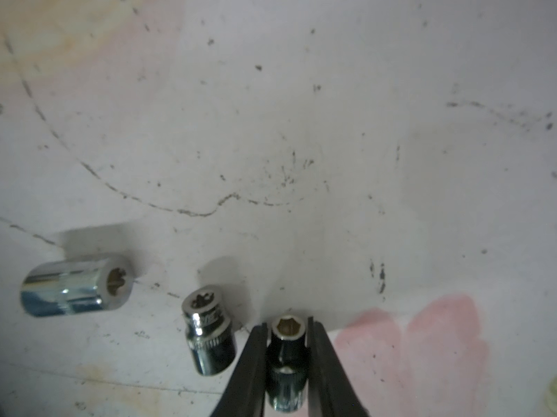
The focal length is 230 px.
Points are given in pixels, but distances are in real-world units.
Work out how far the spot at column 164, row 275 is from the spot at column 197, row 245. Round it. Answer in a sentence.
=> The direct distance between the spot at column 164, row 275 and the spot at column 197, row 245 works out to 2 cm.
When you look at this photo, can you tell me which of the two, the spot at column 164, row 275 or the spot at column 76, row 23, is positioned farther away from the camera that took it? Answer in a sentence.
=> Between the spot at column 164, row 275 and the spot at column 76, row 23, the greater distance from the camera belongs to the spot at column 164, row 275.
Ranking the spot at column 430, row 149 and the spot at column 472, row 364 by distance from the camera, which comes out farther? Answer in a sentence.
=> Between the spot at column 430, row 149 and the spot at column 472, row 364, the more distant from the lens is the spot at column 472, row 364.
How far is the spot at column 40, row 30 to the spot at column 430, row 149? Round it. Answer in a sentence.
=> The distance of the spot at column 40, row 30 from the spot at column 430, row 149 is about 13 cm.
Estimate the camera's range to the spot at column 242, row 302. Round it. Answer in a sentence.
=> The spot at column 242, row 302 sits 10 cm from the camera.
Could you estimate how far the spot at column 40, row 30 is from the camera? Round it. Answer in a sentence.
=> From the lens, the spot at column 40, row 30 is about 7 cm away.
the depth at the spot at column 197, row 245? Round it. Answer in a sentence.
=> Seen from the camera, the spot at column 197, row 245 lies at a depth of 9 cm.
